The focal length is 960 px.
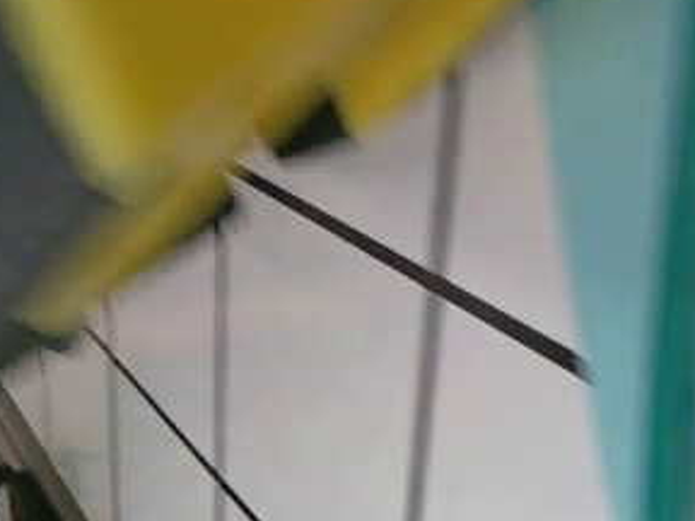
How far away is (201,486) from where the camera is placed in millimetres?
315

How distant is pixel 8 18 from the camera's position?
65 millimetres

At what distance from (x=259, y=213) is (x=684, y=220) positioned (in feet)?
0.456

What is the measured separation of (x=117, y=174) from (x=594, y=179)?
96mm

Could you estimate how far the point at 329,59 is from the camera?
0.271ft

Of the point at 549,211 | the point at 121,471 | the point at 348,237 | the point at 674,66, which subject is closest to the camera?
the point at 674,66

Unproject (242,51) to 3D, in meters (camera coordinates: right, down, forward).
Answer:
(-0.007, -0.014, 0.066)

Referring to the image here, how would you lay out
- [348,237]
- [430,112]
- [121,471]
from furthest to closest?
[121,471]
[348,237]
[430,112]

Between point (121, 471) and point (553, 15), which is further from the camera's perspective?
point (121, 471)

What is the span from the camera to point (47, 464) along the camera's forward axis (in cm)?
50.3

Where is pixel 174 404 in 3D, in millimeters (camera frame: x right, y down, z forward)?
(-56, 48, 327)

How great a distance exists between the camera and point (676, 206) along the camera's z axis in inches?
5.19

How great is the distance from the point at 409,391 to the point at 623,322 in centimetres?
6.6

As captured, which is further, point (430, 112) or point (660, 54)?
point (430, 112)

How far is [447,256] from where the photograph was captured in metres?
0.182

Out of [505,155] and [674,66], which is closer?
[674,66]

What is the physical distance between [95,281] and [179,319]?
229mm

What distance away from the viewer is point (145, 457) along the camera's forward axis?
1.184 feet

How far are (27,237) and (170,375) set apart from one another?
0.258 meters

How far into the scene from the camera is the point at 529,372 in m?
0.165

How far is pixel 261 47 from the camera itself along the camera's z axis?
0.067m

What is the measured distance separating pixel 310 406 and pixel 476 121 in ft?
0.326

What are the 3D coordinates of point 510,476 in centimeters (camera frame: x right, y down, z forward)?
(3.0, 4.0, 17.4)
